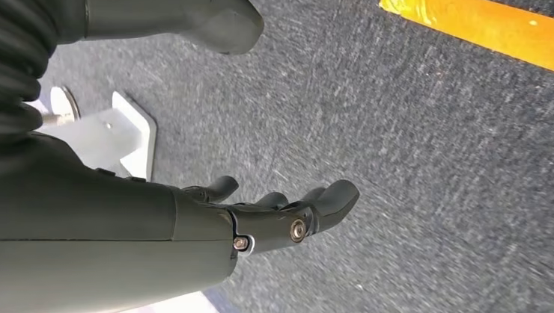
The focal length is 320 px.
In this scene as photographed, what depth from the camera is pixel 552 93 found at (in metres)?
0.464

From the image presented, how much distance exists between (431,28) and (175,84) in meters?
0.770

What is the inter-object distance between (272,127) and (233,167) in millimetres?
209

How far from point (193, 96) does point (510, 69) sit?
31.25 inches

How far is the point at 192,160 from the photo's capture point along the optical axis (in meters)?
1.081

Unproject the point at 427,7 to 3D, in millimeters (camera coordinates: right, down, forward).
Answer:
(247, -244, 527)

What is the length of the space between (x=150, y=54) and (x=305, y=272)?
2.804 feet

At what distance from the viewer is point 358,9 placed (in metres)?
0.600

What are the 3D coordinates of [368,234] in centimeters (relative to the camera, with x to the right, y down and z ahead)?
(20.3, 17.3, 72.3)

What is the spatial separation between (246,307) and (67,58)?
1448mm

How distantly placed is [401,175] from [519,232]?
0.204m

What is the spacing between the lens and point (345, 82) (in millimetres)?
659

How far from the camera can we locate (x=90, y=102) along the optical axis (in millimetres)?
1509

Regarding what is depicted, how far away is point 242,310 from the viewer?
113.0 cm

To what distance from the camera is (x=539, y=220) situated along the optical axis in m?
0.517

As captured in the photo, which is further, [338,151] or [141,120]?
[141,120]

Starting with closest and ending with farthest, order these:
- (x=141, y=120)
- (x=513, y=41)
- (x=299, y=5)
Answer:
(x=513, y=41)
(x=299, y=5)
(x=141, y=120)

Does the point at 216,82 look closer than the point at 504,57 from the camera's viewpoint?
No

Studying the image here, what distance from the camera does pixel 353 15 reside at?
61.0cm

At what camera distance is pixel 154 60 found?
1.070 meters

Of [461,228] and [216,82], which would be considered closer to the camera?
[461,228]

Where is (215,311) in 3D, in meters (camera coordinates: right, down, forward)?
(-0.235, 0.598, 1.236)

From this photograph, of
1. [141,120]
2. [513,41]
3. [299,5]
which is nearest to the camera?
[513,41]
